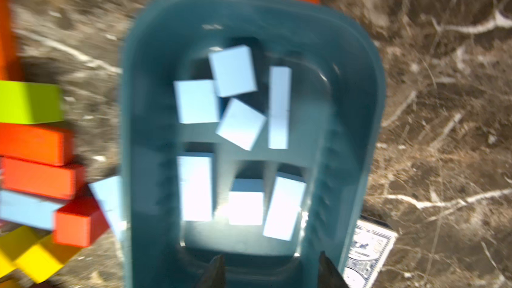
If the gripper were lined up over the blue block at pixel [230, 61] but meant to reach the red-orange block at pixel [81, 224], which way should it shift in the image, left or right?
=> Left.
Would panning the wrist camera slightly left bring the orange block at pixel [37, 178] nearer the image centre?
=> Yes.
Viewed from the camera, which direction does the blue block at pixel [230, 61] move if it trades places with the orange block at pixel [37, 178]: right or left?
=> Left.
